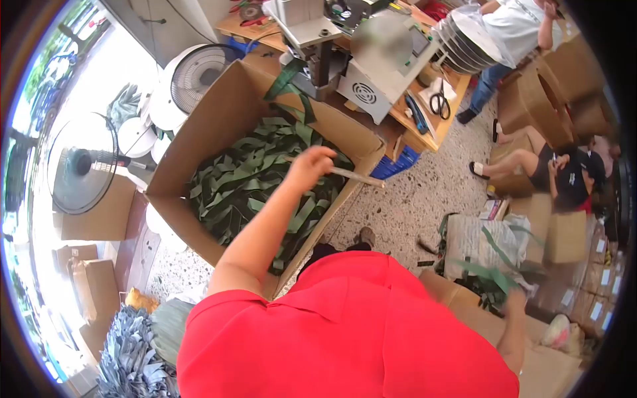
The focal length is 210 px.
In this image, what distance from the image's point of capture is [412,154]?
723mm

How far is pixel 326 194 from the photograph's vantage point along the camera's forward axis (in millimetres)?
888

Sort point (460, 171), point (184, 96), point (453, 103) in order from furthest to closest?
1. point (460, 171)
2. point (184, 96)
3. point (453, 103)

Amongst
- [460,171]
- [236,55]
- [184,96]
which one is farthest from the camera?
[460,171]

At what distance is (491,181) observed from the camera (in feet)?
4.194

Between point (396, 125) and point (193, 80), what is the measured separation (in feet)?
3.000

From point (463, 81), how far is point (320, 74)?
74.1 cm

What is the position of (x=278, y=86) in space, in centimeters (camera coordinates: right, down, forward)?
(-13.3, -39.4, 59.1)

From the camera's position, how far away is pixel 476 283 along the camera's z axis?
1.041 metres

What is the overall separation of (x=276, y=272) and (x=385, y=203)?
0.889 m

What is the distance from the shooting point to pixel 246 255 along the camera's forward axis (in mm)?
324

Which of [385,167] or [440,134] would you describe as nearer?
[440,134]

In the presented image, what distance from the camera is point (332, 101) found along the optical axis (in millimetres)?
606

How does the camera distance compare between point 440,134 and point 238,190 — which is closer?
point 440,134

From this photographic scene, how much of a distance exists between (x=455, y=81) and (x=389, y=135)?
0.428 m

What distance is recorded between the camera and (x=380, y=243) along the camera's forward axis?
1333 millimetres

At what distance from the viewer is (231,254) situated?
1.059ft

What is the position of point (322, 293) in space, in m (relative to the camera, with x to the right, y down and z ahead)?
(0.004, 0.098, 0.211)

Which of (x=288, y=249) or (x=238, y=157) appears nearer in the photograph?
(x=288, y=249)

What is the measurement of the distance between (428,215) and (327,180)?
35.69 inches

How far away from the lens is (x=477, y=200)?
1.383m

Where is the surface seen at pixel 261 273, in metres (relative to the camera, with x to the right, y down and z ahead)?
(-0.104, 0.125, 0.347)

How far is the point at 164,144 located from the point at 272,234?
1011 mm
